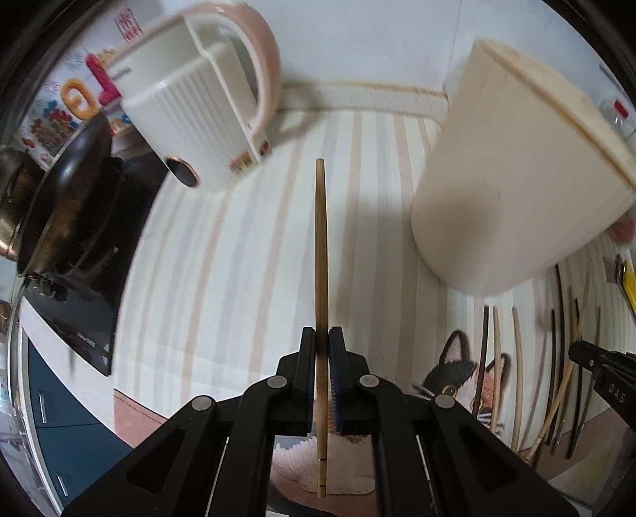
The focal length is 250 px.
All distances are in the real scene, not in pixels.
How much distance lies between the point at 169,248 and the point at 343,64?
14.09 inches

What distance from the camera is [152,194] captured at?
12.48 inches

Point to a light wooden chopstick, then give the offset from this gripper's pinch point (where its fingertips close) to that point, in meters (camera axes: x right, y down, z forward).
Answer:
(320, 246), offset (0.000, -0.049, 0.012)

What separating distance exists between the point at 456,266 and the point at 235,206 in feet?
0.846

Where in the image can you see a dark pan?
(68, 199)

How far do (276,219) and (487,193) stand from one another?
0.218m

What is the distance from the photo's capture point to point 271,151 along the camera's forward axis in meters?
0.312

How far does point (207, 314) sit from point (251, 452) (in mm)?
228

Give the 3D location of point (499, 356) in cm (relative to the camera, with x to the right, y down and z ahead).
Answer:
(19.0, 9.2, 19.9)

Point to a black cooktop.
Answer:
(99,286)

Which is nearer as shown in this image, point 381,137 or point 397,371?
point 397,371

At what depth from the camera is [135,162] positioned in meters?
0.357

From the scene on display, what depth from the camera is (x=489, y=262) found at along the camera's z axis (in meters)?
0.159

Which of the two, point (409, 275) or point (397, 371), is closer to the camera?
point (397, 371)

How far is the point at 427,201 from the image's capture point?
0.195 metres

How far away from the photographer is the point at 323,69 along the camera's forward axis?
0.274m

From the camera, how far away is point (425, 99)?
286mm

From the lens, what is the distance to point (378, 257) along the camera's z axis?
0.247 metres

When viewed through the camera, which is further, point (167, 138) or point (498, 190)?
point (167, 138)

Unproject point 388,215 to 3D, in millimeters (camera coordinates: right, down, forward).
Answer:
(76, -62, 262)
